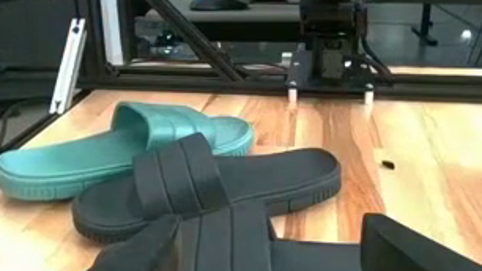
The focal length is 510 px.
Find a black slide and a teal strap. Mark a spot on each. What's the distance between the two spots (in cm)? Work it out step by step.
Black slide: at (183, 183), depth: about 40.6 cm
Teal strap: at (166, 122), depth: about 50.2 cm
Gap across the image: about 5.9 cm
Depth gap = 50.2 - 40.6 = 9.6 cm
Total distance = sqrt(gap across the image^2 + depth gap^2) = sqrt(5.9^2 + 9.6^2) = 11.3 cm
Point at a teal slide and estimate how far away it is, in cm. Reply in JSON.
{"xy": [48, 172], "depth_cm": 45.6}
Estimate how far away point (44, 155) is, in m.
0.49
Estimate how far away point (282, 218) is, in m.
0.45
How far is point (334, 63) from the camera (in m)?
0.74
